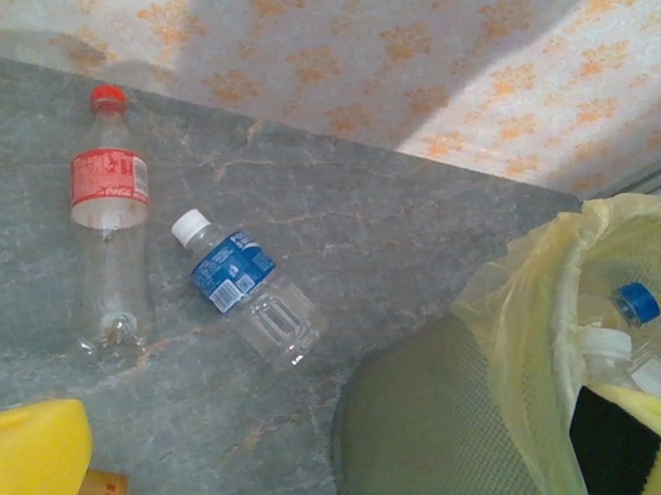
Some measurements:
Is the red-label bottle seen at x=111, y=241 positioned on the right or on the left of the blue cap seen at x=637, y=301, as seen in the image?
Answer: Left.
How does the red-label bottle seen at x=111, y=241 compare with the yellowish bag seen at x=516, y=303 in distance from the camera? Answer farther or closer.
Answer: Farther.
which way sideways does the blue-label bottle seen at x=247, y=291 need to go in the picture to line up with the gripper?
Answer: Right.
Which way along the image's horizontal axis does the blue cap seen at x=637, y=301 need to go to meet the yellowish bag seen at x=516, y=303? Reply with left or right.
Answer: Left.
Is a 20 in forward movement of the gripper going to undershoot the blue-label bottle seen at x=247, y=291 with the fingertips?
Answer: No.
